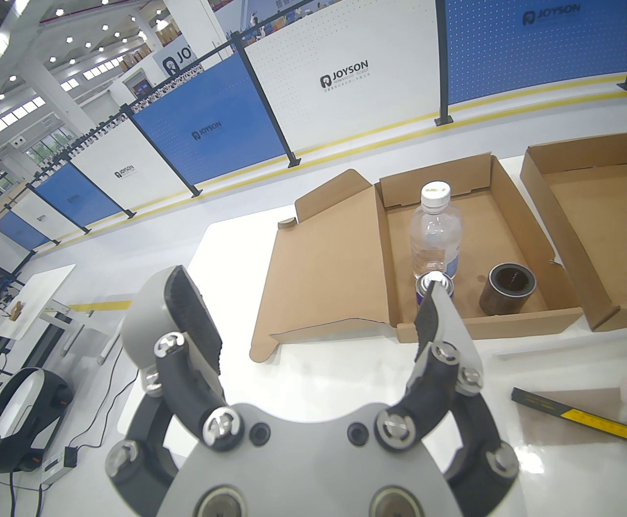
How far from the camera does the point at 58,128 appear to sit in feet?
11.302

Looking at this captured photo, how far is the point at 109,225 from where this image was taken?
3.840 meters

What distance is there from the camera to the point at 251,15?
5.788 ft

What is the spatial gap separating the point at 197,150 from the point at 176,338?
3200 millimetres

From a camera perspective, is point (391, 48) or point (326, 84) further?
point (326, 84)

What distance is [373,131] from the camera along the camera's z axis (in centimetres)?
225.5

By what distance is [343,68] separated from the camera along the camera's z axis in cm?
186.8

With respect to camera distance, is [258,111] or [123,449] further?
[258,111]

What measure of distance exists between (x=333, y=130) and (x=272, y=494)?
2678mm

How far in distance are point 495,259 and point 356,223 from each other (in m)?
0.237

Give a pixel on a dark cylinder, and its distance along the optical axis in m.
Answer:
(507,290), 0.278 m

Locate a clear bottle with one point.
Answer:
(435, 234)

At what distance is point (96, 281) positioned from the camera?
9.097 feet

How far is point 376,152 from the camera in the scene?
209.2cm

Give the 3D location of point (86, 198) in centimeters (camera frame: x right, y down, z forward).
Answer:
(-364.5, -115.8, 363.8)

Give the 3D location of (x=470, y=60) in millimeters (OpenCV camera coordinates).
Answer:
(1246, -1608, 1670)

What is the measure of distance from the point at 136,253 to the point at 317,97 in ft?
8.726

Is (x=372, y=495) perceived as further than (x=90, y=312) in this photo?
No

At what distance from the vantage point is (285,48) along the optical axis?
1803 mm

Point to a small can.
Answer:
(422, 289)
